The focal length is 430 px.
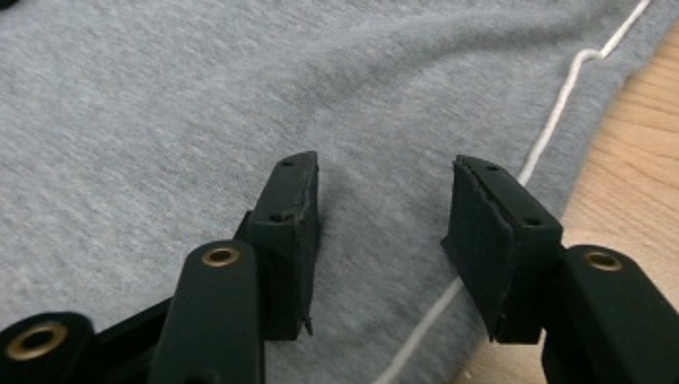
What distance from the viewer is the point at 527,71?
0.389 ft

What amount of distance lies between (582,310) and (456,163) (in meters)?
0.040

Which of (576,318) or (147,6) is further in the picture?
(147,6)

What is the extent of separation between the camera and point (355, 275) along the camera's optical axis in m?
0.094

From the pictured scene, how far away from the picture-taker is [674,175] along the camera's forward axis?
0.387ft

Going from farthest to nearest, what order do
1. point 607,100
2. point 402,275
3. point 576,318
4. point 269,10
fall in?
point 269,10, point 607,100, point 402,275, point 576,318

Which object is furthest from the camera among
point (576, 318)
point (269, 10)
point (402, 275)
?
point (269, 10)

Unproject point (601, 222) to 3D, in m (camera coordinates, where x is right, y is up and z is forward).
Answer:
(0.072, -0.008, 0.114)

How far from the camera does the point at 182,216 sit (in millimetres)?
101

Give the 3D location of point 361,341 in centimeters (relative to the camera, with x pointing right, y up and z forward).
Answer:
(0.4, -3.1, 8.8)

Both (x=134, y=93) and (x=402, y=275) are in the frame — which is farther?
(x=134, y=93)

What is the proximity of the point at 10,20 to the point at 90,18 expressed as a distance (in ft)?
0.093

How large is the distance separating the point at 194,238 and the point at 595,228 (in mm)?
104

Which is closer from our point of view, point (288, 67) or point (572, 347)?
point (572, 347)

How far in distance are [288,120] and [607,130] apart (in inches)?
3.59

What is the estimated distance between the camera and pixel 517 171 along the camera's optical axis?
101 millimetres

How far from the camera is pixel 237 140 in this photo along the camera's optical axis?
0.109 metres

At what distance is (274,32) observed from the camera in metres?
0.132

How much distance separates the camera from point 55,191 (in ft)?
0.344

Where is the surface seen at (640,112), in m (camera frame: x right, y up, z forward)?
(0.093, 0.024, 0.127)

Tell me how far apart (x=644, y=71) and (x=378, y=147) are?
9.1 cm

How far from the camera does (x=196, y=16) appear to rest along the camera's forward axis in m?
0.138

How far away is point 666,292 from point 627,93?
0.190 feet
